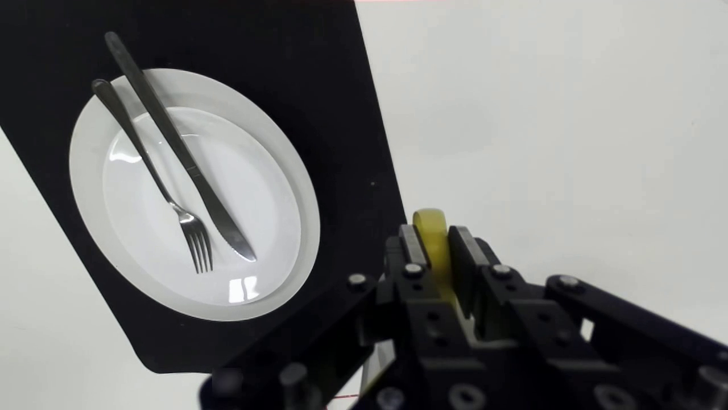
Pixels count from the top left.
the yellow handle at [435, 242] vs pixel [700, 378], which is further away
The yellow handle at [435, 242].
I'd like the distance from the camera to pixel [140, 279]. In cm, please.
Approximately 39.5 centimeters.
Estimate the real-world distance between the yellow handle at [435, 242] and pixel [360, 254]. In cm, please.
Approximately 20.7 centimeters.
